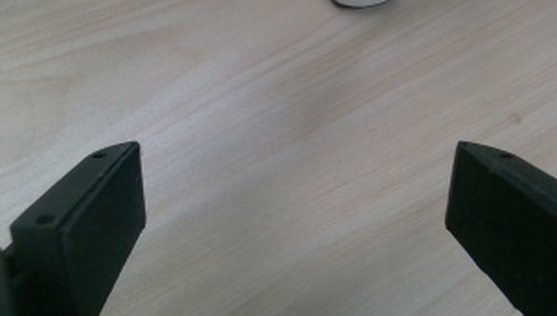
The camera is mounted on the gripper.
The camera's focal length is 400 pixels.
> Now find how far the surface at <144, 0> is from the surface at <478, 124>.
The distance of the surface at <478, 124> from the surface at <144, 0> is about 6.2 inches.
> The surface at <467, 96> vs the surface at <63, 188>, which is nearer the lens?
In this photo, of the surface at <467, 96> and the surface at <63, 188>, the one closer to the camera is the surface at <63, 188>.
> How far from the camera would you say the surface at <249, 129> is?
Relative to the camera, the surface at <249, 129> sits at a depth of 6.4 inches.
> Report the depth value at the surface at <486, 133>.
The depth of the surface at <486, 133> is 7.3 inches.
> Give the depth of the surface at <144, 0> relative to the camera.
The surface at <144, 0> has a depth from the camera of 6.4 inches.
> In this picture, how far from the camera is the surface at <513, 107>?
In camera coordinates, the surface at <513, 107> has a depth of 7.5 inches.
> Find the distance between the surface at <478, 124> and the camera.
The z-distance from the camera to the surface at <478, 124> is 7.3 inches.
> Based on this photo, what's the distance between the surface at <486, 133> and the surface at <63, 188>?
As the crow flies, the surface at <486, 133> to the surface at <63, 188> is 6.9 inches.
